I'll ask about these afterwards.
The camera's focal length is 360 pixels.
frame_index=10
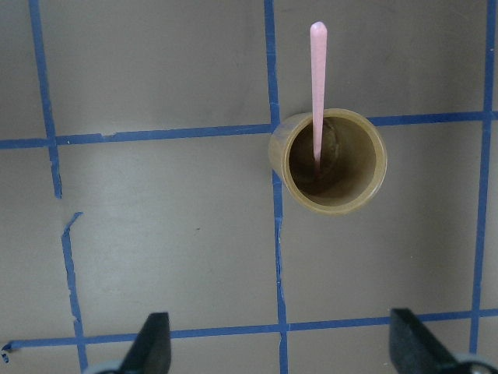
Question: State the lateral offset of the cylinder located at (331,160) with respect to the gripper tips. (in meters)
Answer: Right: 0.074 m.

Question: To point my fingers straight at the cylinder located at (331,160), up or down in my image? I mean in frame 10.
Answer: Up.

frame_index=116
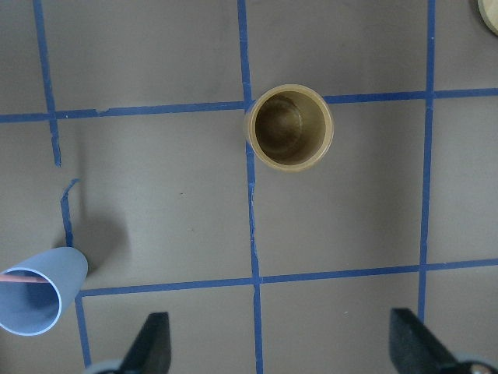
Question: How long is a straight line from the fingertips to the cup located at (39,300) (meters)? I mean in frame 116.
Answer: 0.395 m.

